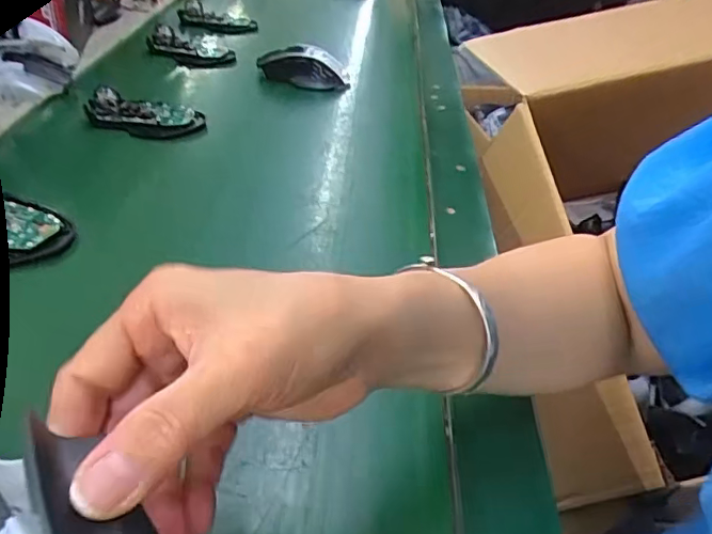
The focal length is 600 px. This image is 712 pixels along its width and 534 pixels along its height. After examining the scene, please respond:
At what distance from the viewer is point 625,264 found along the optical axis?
280 millimetres

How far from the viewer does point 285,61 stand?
0.721m

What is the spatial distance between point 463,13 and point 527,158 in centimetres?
111.4

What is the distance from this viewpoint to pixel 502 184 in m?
0.642

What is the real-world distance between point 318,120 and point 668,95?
0.375 m

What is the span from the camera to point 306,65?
0.723m

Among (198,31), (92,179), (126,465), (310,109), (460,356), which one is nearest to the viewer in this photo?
(126,465)

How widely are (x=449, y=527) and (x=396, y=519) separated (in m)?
0.031

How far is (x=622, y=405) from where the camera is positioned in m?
0.428

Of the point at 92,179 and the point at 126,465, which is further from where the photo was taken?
the point at 92,179

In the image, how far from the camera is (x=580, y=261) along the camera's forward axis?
331mm

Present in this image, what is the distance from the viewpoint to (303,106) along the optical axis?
0.711 metres

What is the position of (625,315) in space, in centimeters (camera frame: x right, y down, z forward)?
(15.2, 2.7, 33.7)

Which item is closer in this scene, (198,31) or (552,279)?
(552,279)

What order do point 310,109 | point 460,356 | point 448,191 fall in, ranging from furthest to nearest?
point 310,109, point 448,191, point 460,356

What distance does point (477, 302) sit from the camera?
0.253 meters

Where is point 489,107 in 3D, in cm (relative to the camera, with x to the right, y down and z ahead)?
(26.5, -31.7, 118.6)

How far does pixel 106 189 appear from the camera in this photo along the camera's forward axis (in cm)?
64.9

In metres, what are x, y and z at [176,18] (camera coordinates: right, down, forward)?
(-0.266, -0.369, 0.888)

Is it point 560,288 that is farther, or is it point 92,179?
point 92,179

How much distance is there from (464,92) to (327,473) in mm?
988
